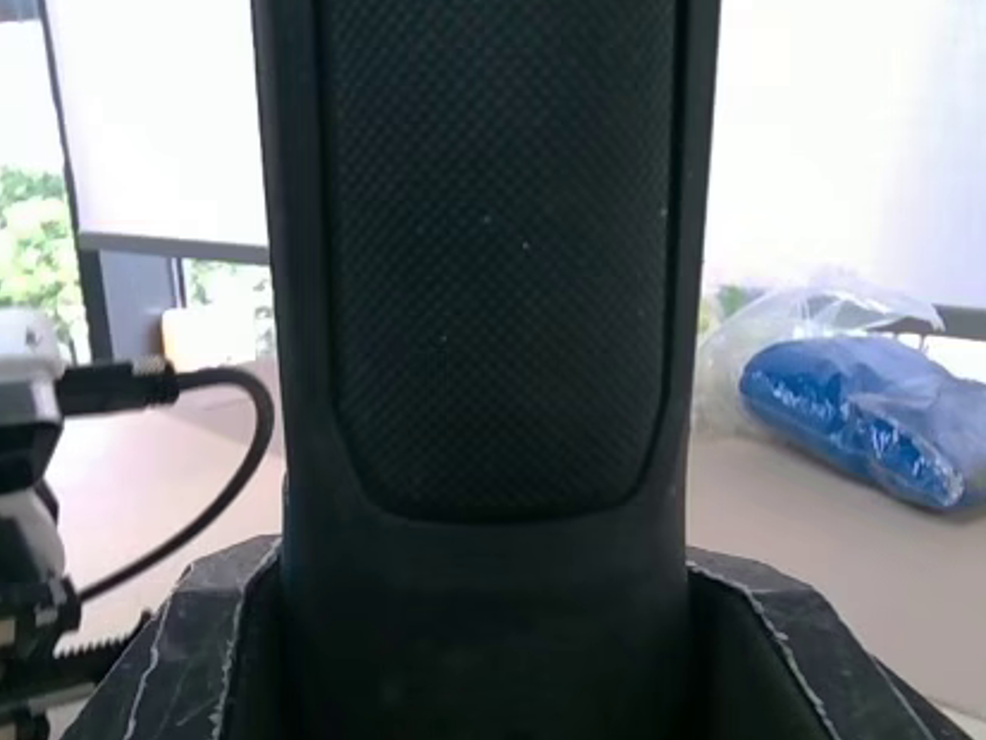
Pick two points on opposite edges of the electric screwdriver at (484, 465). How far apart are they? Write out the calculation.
Physical size ≈ 3.0 cm
Opposite edges: (290, 465), (683, 465)
Size in the image = 683 − 290 = 393 px
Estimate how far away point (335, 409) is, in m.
0.067
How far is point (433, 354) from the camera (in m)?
0.064
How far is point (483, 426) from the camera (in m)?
0.065
